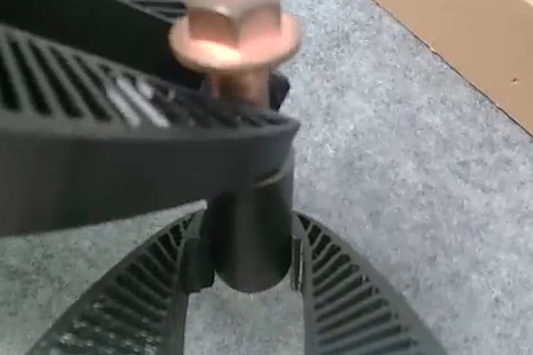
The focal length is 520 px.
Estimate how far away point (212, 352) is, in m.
0.217
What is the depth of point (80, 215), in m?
0.065
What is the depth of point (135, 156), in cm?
6.7
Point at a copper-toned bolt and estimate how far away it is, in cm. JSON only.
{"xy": [233, 37], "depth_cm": 8.9}
